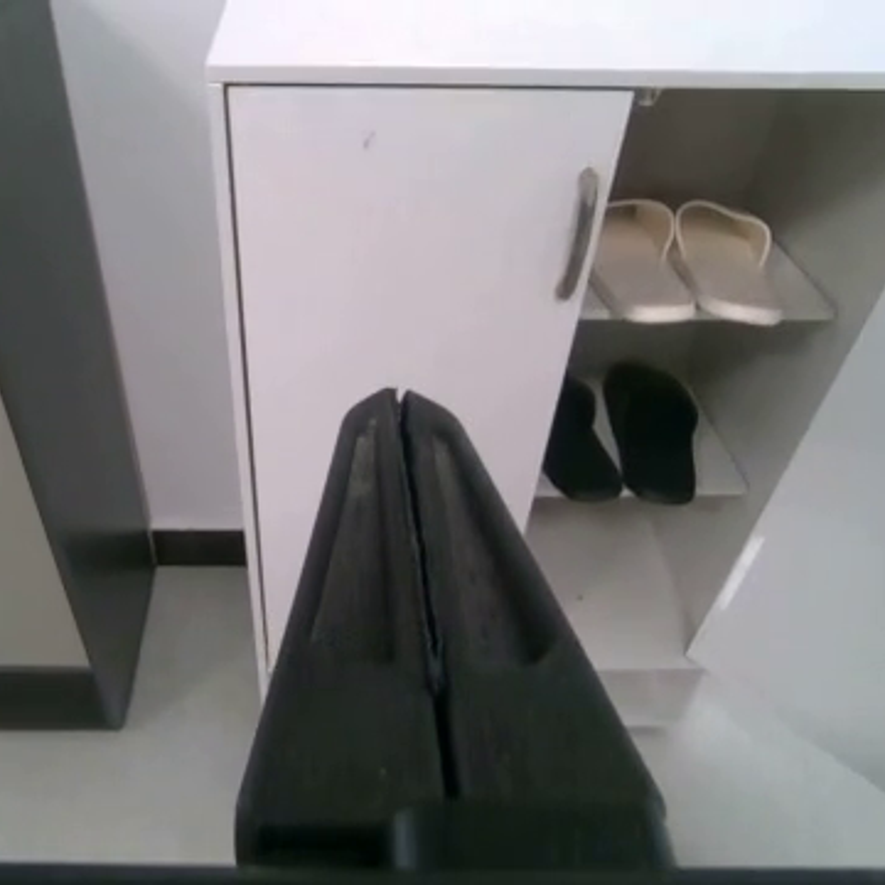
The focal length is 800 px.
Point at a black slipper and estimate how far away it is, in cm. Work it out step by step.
Pixel: (650, 404)
Edge pixels: (615, 433), (694, 433)
Apparent span = 694 − 615 = 79 px
Physical span ≈ 8.1 cm
Distance = focal length × physical span / apparent span = 800 × 8.1 / 79 = 82.0 cm
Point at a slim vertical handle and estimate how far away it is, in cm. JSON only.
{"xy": [569, 286], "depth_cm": 56.9}
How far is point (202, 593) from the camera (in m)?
1.142
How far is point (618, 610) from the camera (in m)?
0.958
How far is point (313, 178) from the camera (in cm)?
52.1
